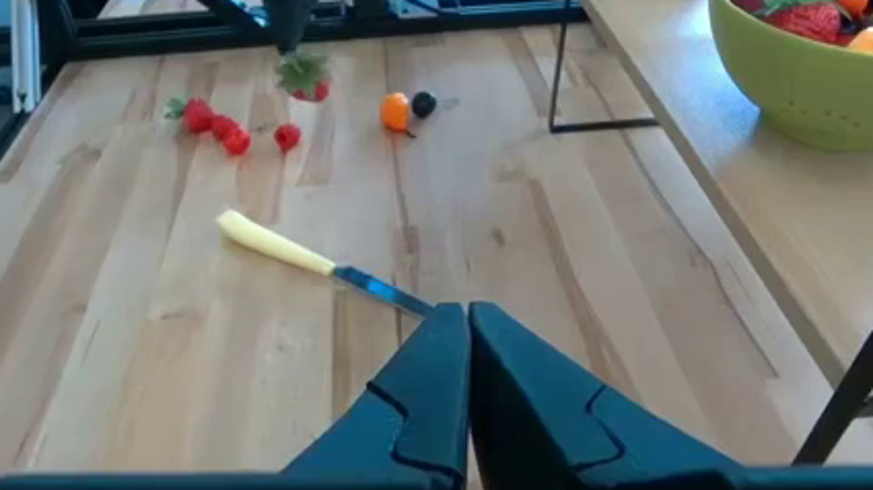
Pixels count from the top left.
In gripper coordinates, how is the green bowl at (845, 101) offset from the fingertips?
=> 18.0 centimeters right, then 0.4 centimeters up, then 19.9 centimeters forward.
